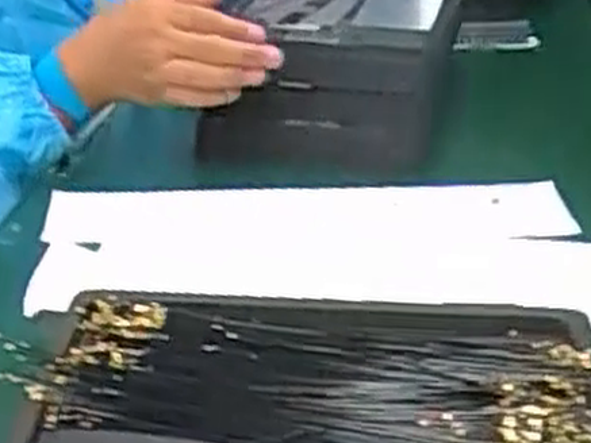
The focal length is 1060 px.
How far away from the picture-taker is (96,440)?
1.419 ft

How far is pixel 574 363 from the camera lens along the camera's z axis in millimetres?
468

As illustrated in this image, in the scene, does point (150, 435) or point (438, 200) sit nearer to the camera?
point (150, 435)

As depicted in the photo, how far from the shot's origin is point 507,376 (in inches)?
18.29

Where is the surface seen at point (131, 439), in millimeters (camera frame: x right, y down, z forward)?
(-68, 90, 434)

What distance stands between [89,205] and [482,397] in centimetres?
30.0

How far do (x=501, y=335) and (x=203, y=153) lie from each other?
332 mm

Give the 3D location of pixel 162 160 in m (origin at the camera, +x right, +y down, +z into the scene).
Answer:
(-0.094, -0.044, 0.756)

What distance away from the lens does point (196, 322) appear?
1.673 ft

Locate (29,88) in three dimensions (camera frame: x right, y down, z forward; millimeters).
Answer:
(-175, -88, 702)

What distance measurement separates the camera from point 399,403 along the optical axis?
17.73 inches

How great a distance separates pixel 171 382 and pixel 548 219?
0.31m

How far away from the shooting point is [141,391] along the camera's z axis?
0.46 m

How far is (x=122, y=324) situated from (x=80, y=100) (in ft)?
0.84

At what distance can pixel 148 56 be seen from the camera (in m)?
0.68

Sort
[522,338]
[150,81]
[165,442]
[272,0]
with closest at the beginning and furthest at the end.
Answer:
[165,442], [522,338], [150,81], [272,0]

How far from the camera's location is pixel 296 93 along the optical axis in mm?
708

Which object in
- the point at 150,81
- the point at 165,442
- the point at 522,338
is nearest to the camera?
the point at 165,442

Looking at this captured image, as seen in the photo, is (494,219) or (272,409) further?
(494,219)

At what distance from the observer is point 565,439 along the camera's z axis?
1.410 feet

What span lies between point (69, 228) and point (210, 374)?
0.616ft

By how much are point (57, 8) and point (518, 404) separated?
58.0cm

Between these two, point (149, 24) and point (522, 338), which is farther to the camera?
point (149, 24)
